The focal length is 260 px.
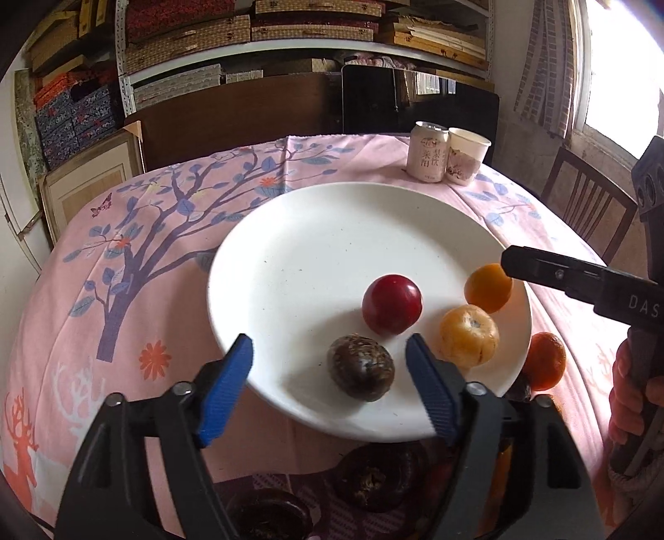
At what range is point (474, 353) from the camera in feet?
0.422

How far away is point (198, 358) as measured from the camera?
0.531ft

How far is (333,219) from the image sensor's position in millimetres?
264

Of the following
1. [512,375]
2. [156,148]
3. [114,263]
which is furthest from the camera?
[156,148]

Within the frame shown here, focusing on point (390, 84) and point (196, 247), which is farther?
point (390, 84)

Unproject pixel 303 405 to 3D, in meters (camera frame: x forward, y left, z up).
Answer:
(0.120, 0.013, -0.069)

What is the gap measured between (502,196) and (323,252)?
326mm

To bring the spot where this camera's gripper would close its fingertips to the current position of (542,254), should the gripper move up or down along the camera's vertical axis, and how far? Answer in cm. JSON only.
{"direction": "up", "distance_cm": 4.5}

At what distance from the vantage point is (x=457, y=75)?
0.907 m

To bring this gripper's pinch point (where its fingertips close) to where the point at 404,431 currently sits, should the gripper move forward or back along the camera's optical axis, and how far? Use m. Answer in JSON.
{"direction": "back", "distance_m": 0.029}

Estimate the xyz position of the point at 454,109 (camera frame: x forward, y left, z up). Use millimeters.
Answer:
(982, -637, 828)

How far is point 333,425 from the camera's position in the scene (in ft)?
0.341

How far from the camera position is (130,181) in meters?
0.385

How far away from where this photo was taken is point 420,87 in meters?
0.881

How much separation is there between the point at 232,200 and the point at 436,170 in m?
0.307

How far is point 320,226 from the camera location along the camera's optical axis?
256 millimetres

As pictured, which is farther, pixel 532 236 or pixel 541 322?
pixel 532 236

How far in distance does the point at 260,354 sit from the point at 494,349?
148 millimetres

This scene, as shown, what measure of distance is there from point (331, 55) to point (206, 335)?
1.295m

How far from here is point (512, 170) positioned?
1157mm

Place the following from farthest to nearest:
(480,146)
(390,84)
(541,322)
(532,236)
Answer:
(390,84)
(480,146)
(532,236)
(541,322)

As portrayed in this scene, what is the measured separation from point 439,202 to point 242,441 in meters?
0.285

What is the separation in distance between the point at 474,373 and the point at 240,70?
51.89 inches

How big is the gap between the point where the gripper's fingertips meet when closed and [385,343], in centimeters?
5.6

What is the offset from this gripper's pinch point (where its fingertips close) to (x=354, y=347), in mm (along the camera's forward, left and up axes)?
(9, -15, -7)

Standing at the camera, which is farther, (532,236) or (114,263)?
(532,236)

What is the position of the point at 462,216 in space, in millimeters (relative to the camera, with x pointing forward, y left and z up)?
(242, -143, 61)
